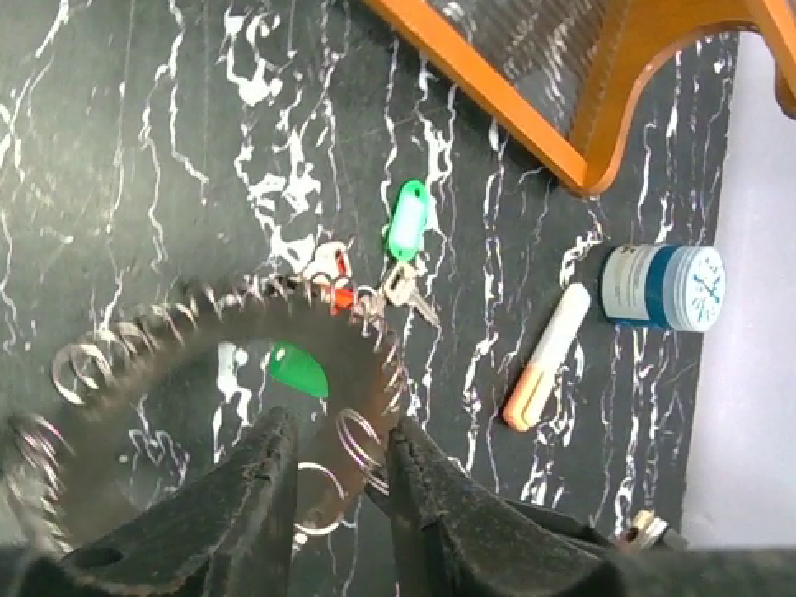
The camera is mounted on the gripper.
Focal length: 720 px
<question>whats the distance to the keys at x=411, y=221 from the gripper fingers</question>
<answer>27.9 centimeters</answer>
